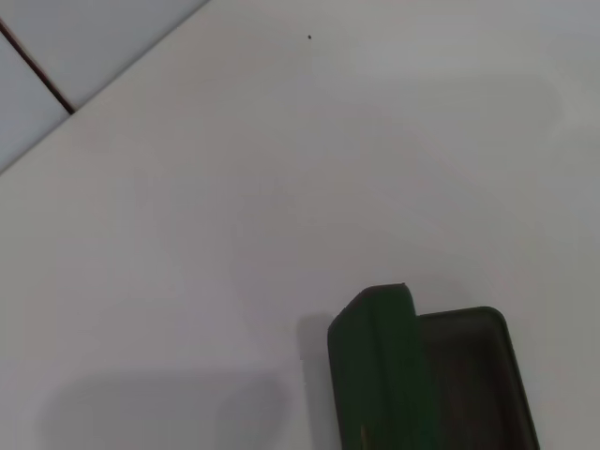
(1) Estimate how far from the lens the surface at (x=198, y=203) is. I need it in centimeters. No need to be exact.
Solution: Approximately 36 cm.
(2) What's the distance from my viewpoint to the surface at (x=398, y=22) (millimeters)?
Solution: Approximately 395 mm.
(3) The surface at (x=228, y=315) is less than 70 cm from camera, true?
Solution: Yes.
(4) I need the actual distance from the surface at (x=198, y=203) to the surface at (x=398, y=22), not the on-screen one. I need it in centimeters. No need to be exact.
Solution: Approximately 19 cm.
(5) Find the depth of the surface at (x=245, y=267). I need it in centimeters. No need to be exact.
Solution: Approximately 34 cm.
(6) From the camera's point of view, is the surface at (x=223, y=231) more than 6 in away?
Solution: Yes.
